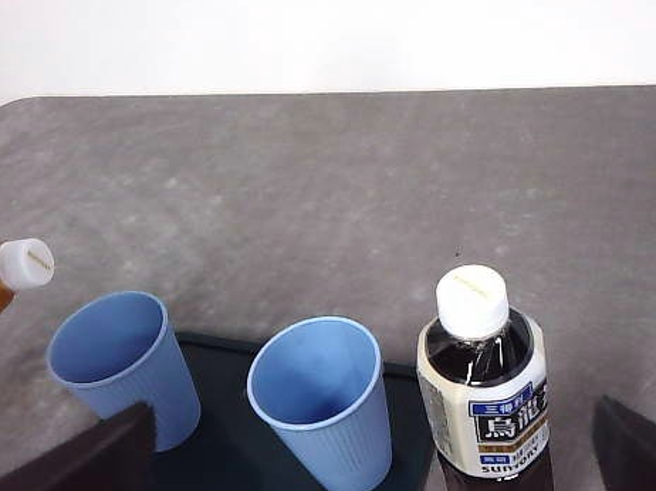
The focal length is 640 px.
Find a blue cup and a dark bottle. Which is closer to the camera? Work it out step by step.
Blue cup: pixel (315, 381), depth ≈ 44.2 cm
Dark bottle: pixel (480, 359), depth ≈ 28.4 cm
Compare the depths: 28.4 < 44.2
Closer to the camera: dark bottle
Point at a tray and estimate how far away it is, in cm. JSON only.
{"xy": [230, 488], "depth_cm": 45.5}
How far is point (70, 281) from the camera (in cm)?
65.9
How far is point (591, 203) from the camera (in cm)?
59.9
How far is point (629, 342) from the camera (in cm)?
48.4
